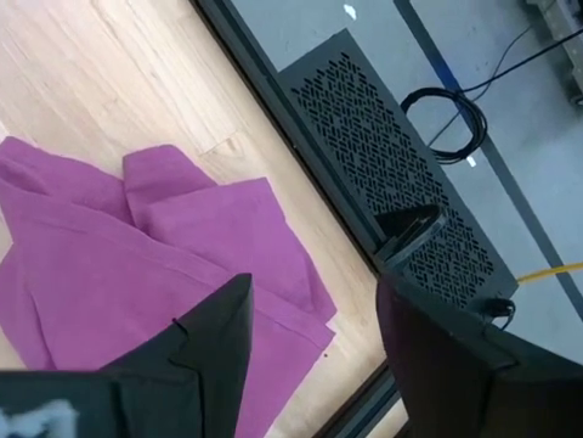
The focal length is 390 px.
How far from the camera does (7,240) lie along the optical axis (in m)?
0.24

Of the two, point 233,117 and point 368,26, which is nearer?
point 233,117

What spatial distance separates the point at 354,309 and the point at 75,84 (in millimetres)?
264

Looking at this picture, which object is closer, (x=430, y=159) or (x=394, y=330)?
(x=394, y=330)

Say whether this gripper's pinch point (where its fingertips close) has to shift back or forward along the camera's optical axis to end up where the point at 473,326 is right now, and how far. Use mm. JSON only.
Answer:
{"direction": "back", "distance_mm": 36}

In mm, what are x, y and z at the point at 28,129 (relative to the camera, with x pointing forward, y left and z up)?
(246, 171, 58)

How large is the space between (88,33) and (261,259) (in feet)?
0.65

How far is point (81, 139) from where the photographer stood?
0.847 ft

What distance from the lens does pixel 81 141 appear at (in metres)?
0.26

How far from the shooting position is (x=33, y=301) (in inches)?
8.43

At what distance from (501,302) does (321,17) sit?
3.500 feet

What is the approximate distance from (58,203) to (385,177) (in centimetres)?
55.9

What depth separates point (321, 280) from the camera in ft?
0.96

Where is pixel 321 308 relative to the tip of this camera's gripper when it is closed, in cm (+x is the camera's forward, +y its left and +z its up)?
(18.3, -1.5, -4.7)

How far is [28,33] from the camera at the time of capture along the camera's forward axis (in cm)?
25.1

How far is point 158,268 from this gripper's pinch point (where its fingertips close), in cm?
15.6

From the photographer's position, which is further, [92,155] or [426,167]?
[426,167]

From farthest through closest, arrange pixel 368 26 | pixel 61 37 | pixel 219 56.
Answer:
1. pixel 368 26
2. pixel 219 56
3. pixel 61 37

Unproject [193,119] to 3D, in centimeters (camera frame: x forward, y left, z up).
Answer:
(28.8, 7.3, 7.3)

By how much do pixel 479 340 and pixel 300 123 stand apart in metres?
0.26

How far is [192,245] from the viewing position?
0.24m

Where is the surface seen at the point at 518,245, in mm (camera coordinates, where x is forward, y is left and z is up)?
(1570, -888, -103)

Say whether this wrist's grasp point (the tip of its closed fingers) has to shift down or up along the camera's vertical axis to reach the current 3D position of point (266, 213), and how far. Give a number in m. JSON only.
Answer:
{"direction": "up", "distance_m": 0.023}

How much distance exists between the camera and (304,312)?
26.2 cm

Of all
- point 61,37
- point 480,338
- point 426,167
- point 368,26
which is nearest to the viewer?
point 480,338

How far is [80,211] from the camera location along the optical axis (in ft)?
0.70

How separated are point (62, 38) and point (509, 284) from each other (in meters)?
0.79
